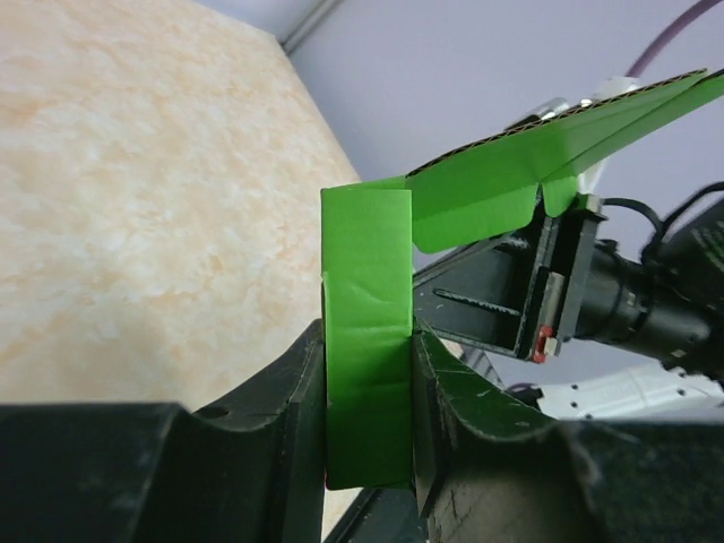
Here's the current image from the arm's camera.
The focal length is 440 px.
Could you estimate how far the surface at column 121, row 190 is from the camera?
407 millimetres

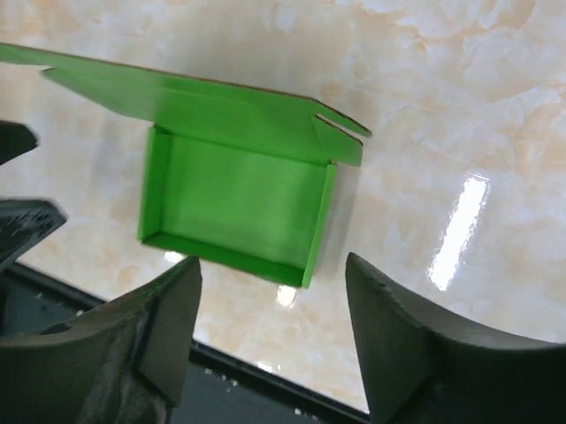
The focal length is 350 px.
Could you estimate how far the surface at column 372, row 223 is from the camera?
230 millimetres

